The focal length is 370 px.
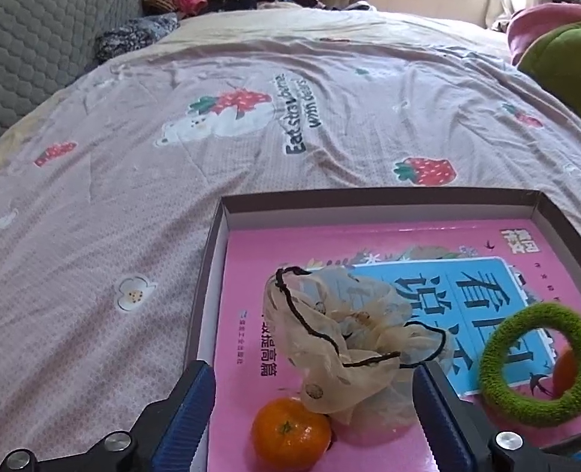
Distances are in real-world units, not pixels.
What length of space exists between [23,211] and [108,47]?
0.903 meters

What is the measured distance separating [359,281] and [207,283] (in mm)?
103

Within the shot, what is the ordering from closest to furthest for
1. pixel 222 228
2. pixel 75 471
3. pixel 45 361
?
1. pixel 75 471
2. pixel 45 361
3. pixel 222 228

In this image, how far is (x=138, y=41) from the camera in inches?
39.42

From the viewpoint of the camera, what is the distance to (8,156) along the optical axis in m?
0.468

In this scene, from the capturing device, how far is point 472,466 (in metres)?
0.061

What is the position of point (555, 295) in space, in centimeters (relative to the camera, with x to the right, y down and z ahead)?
(20.8, 4.3, 23.4)

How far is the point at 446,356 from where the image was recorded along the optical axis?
18.3 cm

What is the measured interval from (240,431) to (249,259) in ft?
0.444

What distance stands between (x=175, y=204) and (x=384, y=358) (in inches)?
9.84

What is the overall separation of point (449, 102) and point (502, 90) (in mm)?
171

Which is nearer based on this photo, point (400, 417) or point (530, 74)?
point (400, 417)

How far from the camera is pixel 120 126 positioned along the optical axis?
0.478 m

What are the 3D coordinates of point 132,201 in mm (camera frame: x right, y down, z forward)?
(-157, -37, 345)

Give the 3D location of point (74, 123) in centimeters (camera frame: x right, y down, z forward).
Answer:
(-35.3, -19.0, 51.2)

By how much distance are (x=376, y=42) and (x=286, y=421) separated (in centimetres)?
95.0

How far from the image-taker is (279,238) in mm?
299

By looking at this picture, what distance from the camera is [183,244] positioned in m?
0.294

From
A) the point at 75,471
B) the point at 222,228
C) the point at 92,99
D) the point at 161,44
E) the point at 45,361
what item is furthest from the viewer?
the point at 161,44

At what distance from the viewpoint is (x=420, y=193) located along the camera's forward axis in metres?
0.305

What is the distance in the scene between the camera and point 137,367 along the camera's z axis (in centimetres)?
21.2

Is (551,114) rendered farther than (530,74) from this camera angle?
No

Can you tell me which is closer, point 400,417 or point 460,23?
point 400,417
